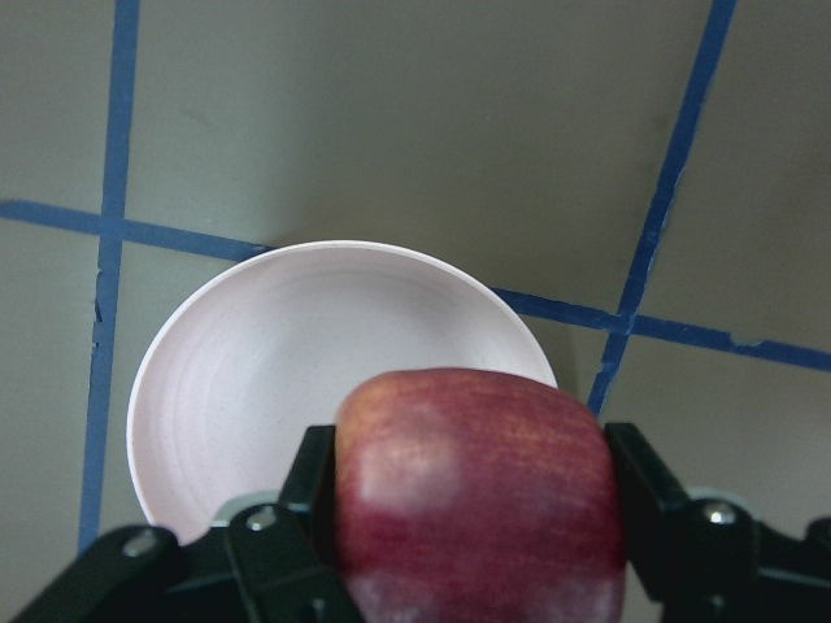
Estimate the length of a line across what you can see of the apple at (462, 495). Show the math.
Real size ≈ 6.3 cm
Edge pixels: (335, 495), (617, 495)
Apparent size = 617 − 335 = 282 px
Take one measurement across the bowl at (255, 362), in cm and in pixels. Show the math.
Real size ≈ 17.0 cm
Edge pixels: (128, 439), (485, 287)
Apparent size = √((485 − 128)² + (439 − 287)²) = 388 px
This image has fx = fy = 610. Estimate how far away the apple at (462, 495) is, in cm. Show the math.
Depth = focal length × real size ÷ apparent size = 610 × 6.3 ÷ 282 = 13.6 cm
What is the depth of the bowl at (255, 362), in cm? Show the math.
Depth = focal length × real size ÷ apparent size = 610 × 17.0 ÷ 388 = 26.7 cm
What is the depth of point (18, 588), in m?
0.322
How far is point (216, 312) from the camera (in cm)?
26.2
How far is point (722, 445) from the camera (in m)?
0.310
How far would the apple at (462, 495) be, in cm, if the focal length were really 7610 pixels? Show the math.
Depth = focal length × real size ÷ apparent size = 7610 × 6.3 ÷ 282 = 170.0 cm
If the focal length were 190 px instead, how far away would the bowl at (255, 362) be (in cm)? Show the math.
Depth = focal length × real size ÷ apparent size = 190 × 17.0 ÷ 388 = 8.3 cm
